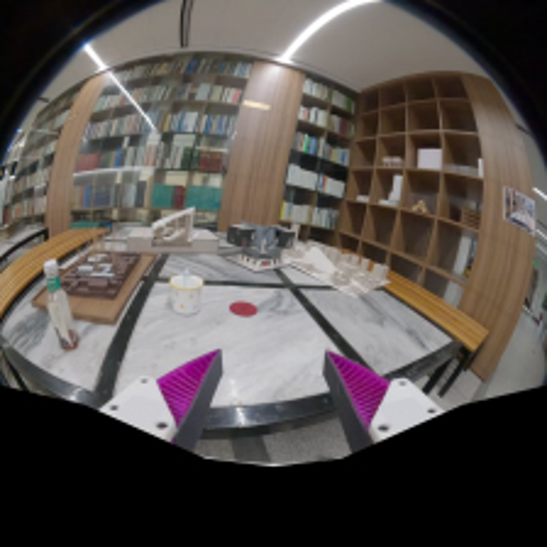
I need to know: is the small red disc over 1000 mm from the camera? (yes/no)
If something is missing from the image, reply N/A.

no

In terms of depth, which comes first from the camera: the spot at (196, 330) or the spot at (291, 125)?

spot at (196, 330)

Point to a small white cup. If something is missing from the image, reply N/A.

(184, 294)

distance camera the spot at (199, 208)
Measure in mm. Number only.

2401

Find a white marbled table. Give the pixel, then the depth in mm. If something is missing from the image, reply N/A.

(269, 343), 528 mm

